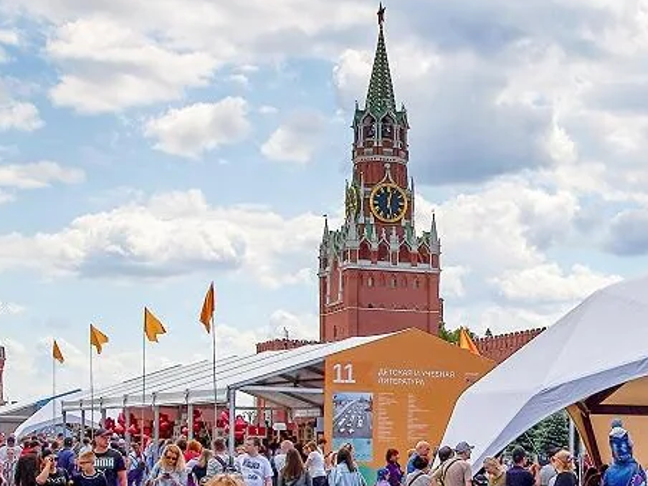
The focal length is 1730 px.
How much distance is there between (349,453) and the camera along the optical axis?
2001 cm

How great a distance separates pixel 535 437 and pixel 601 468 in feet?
46.4

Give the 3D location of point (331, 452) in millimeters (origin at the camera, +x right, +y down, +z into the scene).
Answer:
(119, 2904, 24174)

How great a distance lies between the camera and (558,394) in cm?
1975

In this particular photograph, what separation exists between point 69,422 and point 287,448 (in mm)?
28044

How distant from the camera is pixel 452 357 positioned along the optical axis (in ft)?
92.0

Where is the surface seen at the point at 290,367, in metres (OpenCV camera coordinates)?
(-0.53, 2.04, 28.58)

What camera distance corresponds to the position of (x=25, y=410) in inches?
2205

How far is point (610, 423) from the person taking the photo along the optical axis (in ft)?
80.2

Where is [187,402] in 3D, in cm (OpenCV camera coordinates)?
(-245, 291, 3220)

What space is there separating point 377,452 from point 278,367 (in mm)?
2389

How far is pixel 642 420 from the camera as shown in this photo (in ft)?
80.8

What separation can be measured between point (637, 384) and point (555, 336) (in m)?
2.26

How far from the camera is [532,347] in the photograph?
74.8ft

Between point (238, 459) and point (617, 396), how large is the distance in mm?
7027

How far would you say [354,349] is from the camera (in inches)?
1073

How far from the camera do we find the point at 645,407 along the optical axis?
2438 cm
